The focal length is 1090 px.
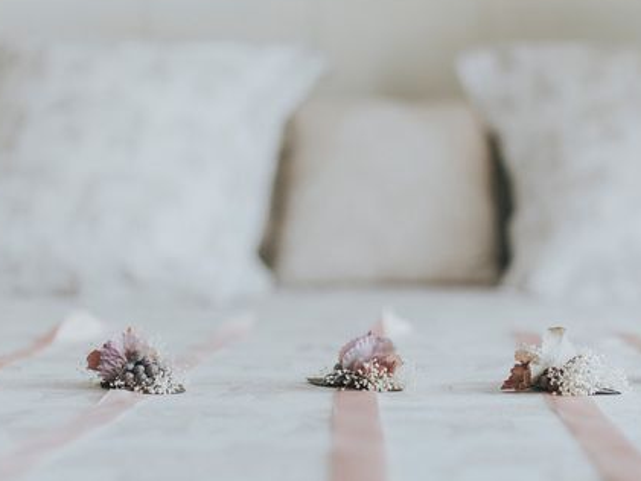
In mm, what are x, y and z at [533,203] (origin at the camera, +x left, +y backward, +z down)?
(-364, -1837, -64)

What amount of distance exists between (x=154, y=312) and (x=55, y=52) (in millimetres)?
630

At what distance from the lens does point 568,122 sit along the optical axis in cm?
186

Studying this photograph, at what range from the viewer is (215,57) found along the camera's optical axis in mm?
1937

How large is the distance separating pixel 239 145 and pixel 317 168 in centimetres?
17

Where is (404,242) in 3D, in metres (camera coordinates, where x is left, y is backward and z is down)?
(-0.15, -1.91, 0.00)

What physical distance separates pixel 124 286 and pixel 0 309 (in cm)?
20

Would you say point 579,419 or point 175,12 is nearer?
point 579,419

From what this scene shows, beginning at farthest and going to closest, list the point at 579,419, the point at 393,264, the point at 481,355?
the point at 393,264, the point at 481,355, the point at 579,419

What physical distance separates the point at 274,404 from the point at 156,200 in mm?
940

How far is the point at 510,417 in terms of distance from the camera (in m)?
0.81

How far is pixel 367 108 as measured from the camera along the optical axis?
2021mm

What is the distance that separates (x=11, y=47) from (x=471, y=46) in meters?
0.92

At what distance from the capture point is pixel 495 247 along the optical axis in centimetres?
195

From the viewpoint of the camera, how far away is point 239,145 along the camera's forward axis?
73.8 inches

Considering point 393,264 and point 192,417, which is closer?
point 192,417

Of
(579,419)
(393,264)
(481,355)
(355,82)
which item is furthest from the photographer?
(355,82)

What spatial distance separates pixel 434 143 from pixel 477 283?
27 cm

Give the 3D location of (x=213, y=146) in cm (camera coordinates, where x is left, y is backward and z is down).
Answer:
(18, -183, -16)

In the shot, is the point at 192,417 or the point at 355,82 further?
the point at 355,82

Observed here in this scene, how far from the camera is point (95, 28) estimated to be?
7.52ft

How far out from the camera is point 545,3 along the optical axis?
7.40 feet

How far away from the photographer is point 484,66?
2002mm
